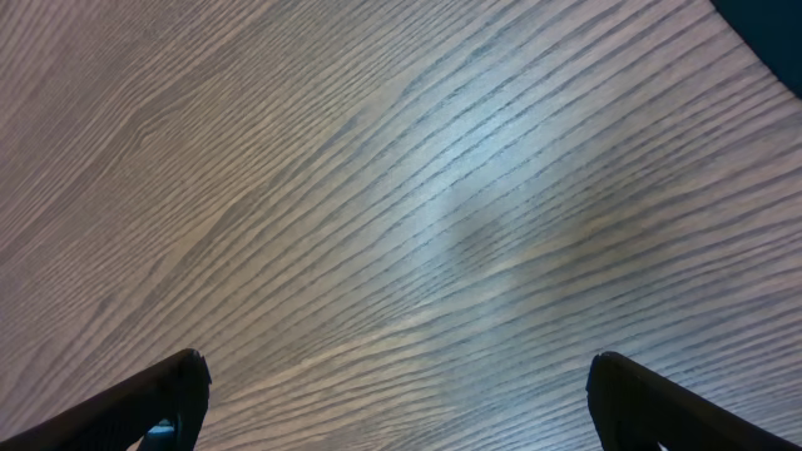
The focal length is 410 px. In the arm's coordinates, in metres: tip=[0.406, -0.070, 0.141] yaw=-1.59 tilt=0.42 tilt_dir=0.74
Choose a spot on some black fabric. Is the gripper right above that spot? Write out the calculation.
Black fabric: pixel (781, 43)
Going straight down, the gripper lands at: (473, 252)
Error right in the picture: about 0.133 m
Error up in the picture: about 0.104 m
Picture right, in the arm's axes = (cos(yaw), sin(yaw)) = (cos(-1.59), sin(-1.59)) = (-0.019, -1.000)
Picture up, in the arm's axes = (-sin(yaw), cos(yaw)) = (1.000, -0.019)
Move = error right * picture right + error up * picture up = 0.133 * (-0.019, -1.000) + 0.104 * (1.000, -0.019) = (0.101, -0.135) m
Target = tip + move = (0.406, -0.070) + (0.101, -0.135) = (0.507, -0.205) m
Length of the move = sqrt(0.101^2 + (-0.135)^2) = 0.169 m
Lined up (within 0.02 m)? 0.169 >= 0.02, so no
